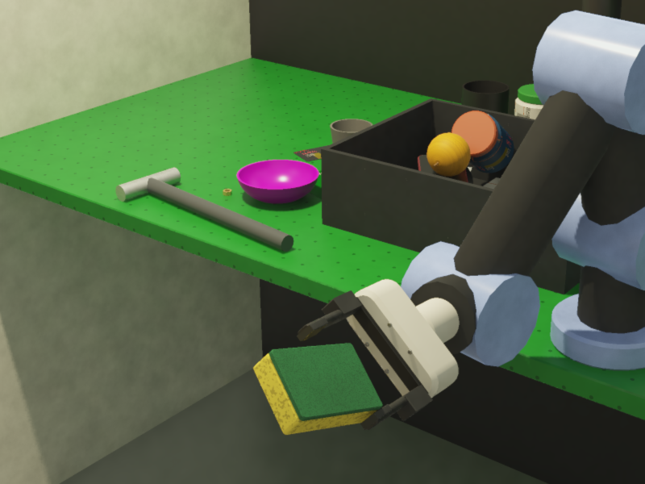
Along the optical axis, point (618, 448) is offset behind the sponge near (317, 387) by 1.26 metres.
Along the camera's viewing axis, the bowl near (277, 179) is 1.89 metres out.
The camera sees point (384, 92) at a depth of 2.36 metres.
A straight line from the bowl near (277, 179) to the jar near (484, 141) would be 0.36 metres long.
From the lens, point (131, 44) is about 2.32 metres away.
